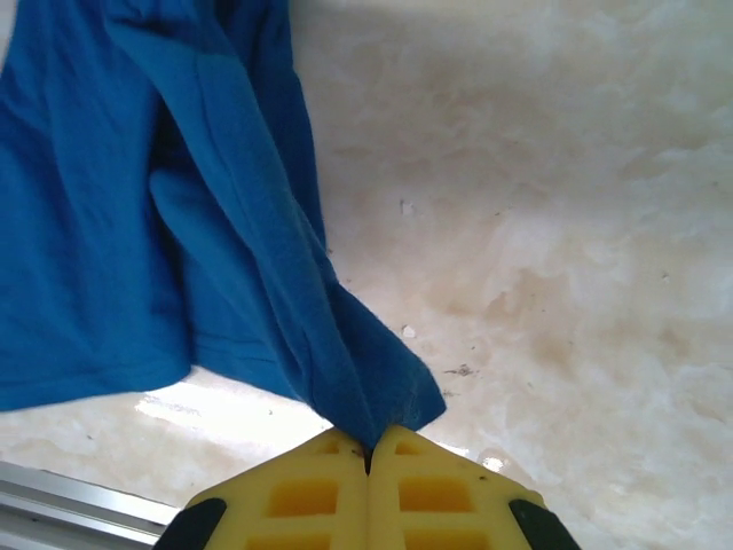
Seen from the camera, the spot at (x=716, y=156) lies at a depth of 25 centimetres.
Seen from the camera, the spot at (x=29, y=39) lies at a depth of 26 centimetres.
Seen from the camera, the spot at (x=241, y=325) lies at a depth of 26 centimetres.
